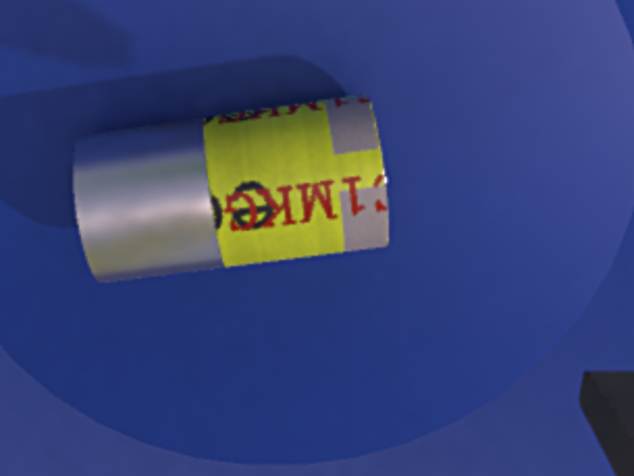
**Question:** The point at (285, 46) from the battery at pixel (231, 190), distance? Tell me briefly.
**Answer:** I get 31 mm.

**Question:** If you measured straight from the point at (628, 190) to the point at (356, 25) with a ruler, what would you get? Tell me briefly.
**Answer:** My estimate is 61 mm.

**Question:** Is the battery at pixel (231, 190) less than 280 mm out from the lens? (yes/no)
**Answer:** Yes.

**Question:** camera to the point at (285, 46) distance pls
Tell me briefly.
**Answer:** Around 167 mm.

